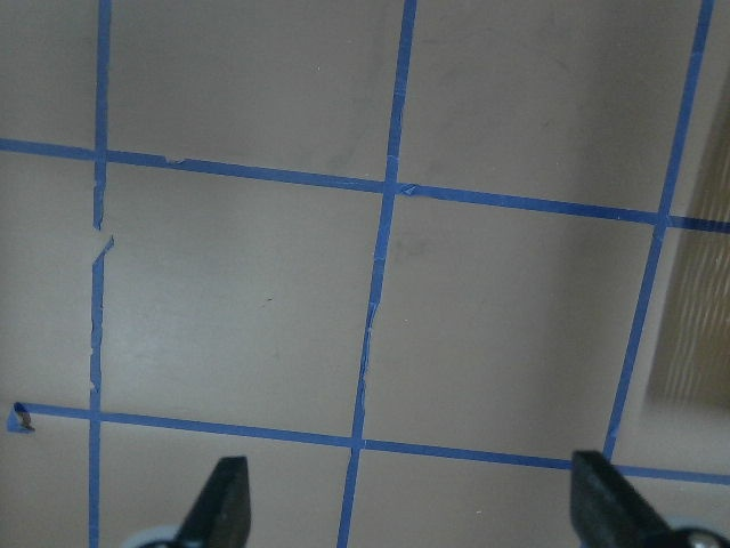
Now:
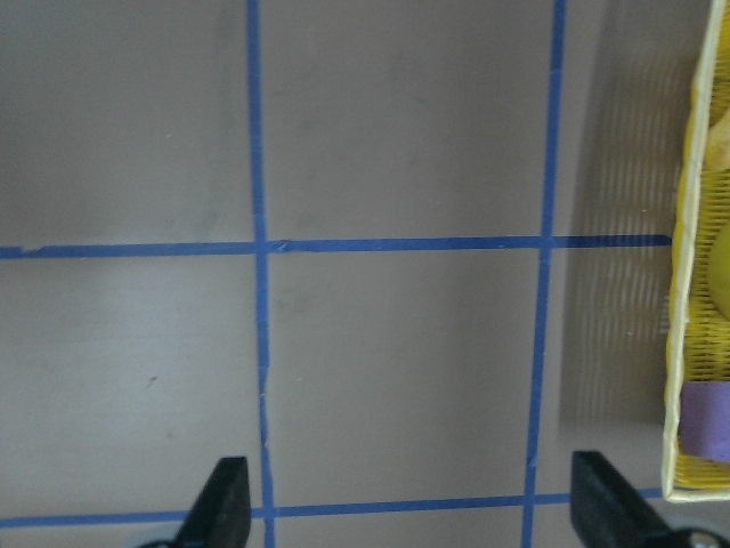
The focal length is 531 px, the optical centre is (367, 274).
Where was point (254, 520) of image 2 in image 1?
[340, 448]
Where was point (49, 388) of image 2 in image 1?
[170, 295]
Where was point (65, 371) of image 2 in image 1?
[188, 281]
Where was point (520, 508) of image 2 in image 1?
hidden
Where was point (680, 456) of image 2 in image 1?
out of view
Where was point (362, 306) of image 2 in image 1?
[475, 257]
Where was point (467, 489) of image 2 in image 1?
[545, 449]
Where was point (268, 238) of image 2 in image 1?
[398, 179]
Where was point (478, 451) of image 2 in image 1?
[562, 414]
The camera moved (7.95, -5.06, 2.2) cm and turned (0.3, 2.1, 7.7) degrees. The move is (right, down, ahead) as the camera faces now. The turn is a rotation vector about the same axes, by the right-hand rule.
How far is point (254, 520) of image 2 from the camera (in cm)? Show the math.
In image 1: (340, 448)
Lens distortion: small
With the camera's turn undone = (340, 448) rotated by (-0.3, -2.1, -7.7) degrees = (344, 455)
Parallax in x = 344 - 254 = 90 px
Pixels from centre = 344 - 367 = -23 px
Depth = (focal length * move right - pixels from centre * move ahead) / parallax = (531 * 7.95 - (-23) * 2.2) / 90 = (4221.45 - (-50.6)) / 90 = 4272.05 / 90 = 47.5 cm
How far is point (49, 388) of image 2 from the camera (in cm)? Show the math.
In image 1: (170, 295)
Lens distortion: small
With the camera's turn undone = (170, 295) rotated by (-0.3, -2.1, -7.7) degrees = (152, 326)
Parallax in x = 152 - 49 = 103 px
Pixels from centre = 152 - 367 = -215 px
Depth = (focal length * move right - pixels from centre * move ahead) / parallax = (531 * 7.95 - (-215) * 2.2) / 103 = (4221.45 - (-473)) / 103 = 4694.45 / 103 = 45.6 cm
